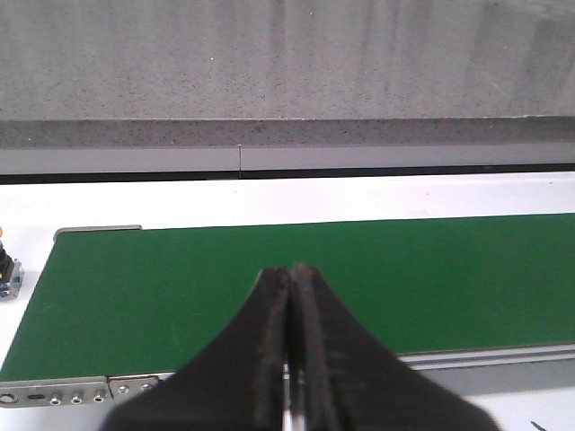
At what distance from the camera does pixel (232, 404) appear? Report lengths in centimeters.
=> 5.9 cm.
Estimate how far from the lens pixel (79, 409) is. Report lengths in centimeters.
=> 35.5 cm.
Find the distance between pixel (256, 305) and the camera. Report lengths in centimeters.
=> 9.4 cm.
